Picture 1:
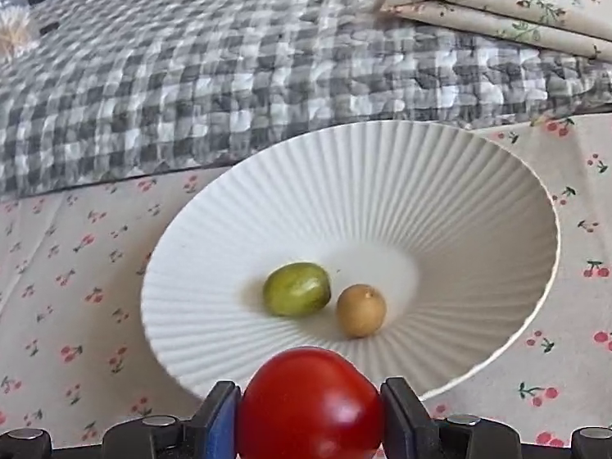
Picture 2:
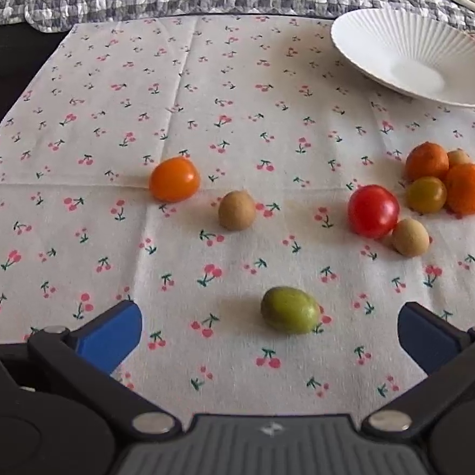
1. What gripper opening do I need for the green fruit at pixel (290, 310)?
approximately 3.5 centimetres
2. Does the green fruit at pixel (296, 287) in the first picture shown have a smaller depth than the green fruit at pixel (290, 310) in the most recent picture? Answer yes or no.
no
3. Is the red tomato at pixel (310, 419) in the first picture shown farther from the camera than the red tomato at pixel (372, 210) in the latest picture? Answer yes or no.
no
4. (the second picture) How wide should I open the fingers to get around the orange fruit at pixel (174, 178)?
approximately 3.9 centimetres
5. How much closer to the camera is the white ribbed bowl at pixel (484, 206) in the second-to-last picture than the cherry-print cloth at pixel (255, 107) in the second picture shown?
5.7 centimetres
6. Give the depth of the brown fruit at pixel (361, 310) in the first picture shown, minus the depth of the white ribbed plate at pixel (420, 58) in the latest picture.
-15.5 centimetres
